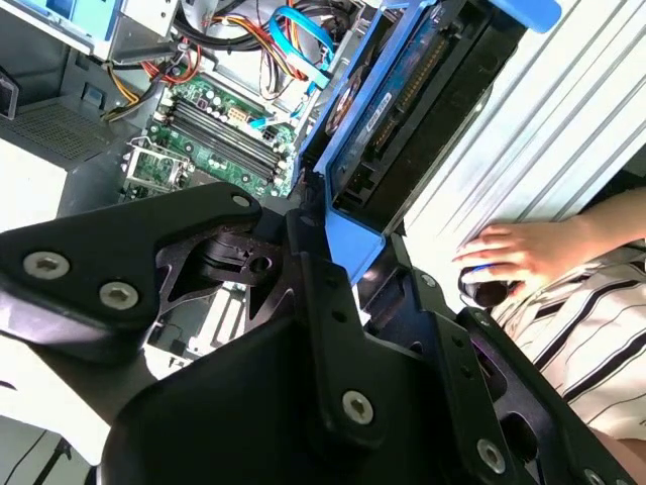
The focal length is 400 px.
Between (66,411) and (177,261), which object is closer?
(66,411)

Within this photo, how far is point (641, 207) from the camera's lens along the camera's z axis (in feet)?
1.600

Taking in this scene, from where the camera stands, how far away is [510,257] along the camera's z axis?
0.487 meters

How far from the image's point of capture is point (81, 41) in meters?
0.287

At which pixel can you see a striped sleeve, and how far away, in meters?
[585,323], 0.587 meters

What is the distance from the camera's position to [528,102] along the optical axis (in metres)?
0.449

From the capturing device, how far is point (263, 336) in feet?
0.253

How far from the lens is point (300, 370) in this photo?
73 millimetres

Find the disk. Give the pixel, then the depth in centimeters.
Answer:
[403,111], 12.7 centimeters

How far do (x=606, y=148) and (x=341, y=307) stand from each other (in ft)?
1.711

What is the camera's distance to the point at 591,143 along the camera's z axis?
1.528 ft

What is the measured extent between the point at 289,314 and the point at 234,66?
1.376 ft

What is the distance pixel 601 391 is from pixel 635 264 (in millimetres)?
204

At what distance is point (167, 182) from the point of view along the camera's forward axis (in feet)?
1.620

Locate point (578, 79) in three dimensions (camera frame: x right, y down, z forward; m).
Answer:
(0.283, -0.177, 0.435)

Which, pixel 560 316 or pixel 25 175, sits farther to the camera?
pixel 560 316

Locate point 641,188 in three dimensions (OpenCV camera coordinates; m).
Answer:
(0.406, -0.066, 0.501)

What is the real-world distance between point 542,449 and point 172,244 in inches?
3.68

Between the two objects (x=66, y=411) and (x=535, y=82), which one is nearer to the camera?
(x=66, y=411)
